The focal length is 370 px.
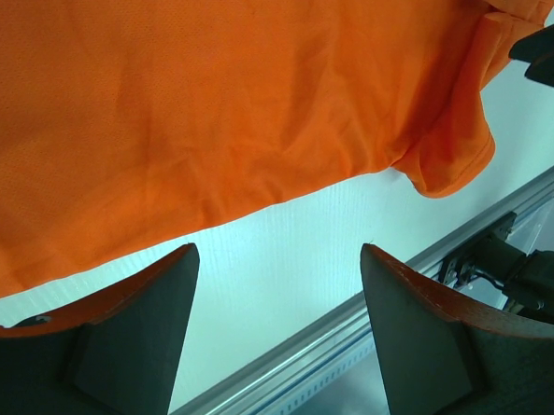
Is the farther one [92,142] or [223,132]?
[223,132]

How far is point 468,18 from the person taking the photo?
0.30 metres

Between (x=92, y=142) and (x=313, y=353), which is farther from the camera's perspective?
(x=313, y=353)

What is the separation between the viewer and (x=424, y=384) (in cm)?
8.5

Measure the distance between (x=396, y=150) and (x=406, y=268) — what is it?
0.24 meters

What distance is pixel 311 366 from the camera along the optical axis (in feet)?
1.54

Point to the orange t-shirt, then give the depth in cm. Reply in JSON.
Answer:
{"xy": [213, 101], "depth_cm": 21.1}

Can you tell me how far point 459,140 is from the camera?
0.32 metres

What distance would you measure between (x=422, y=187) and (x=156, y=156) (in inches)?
9.71

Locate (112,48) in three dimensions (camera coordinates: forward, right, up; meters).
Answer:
(0.170, -0.076, 0.074)

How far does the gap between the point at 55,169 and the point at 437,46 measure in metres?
0.29

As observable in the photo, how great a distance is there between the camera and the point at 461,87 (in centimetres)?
31.7

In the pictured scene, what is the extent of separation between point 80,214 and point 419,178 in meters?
0.28

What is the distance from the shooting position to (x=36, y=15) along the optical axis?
0.15 metres

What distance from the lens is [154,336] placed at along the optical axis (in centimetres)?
10.1

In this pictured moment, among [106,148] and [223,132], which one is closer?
[106,148]

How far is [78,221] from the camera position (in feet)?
0.65

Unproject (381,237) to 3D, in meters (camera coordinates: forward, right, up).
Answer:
(0.415, 0.119, -0.034)
